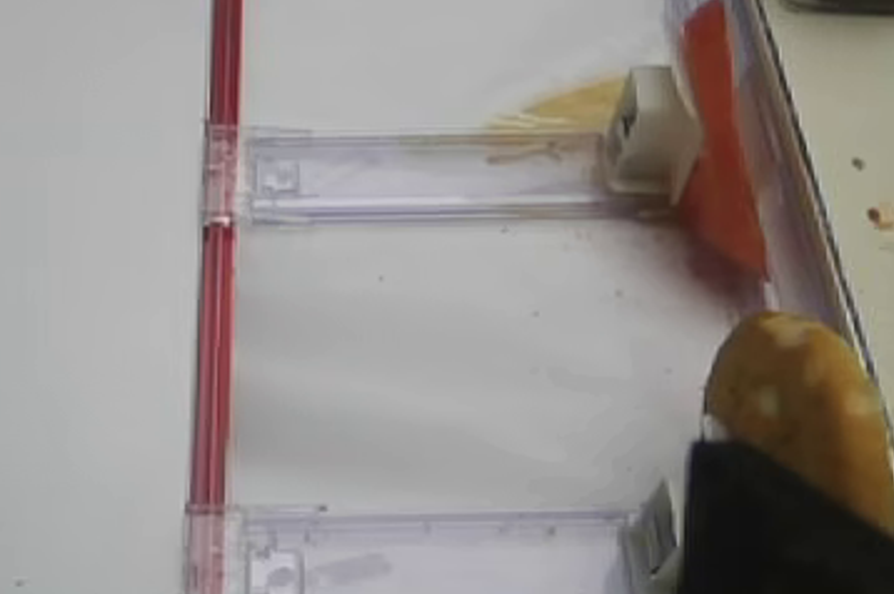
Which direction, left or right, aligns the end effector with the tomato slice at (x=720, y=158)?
right

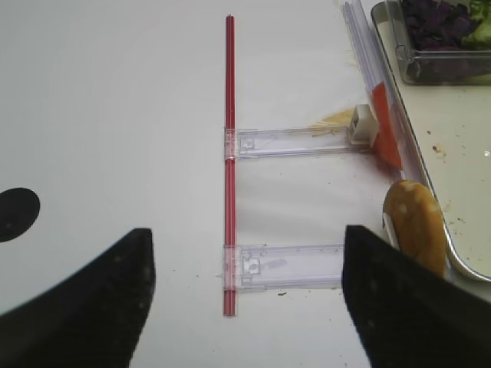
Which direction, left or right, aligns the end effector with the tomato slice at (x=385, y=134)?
right

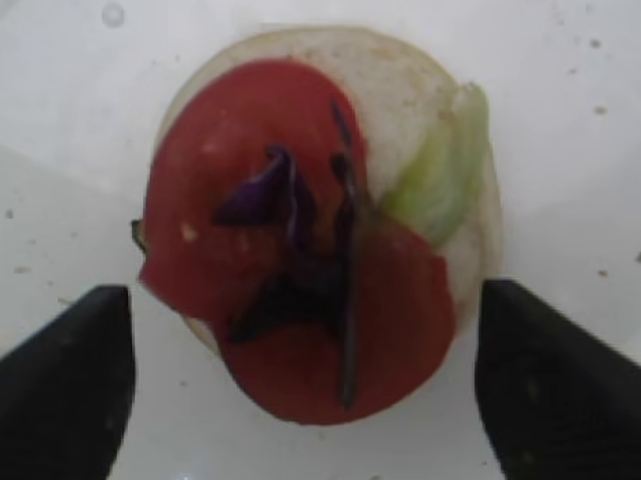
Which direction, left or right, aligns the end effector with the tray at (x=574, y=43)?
right

